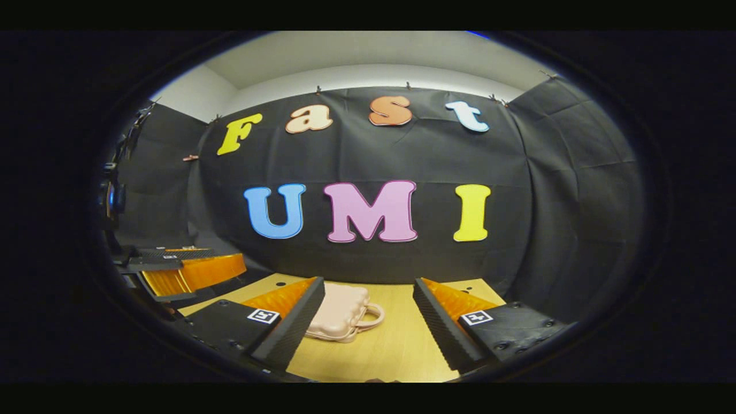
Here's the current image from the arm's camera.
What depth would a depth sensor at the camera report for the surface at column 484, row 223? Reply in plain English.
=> Maybe 62.6 cm.
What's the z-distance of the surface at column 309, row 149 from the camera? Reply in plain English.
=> I'd estimate 65.0 cm.
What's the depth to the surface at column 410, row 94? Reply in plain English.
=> Around 54.9 cm.
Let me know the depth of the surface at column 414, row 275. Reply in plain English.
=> 71.1 cm, roughly.
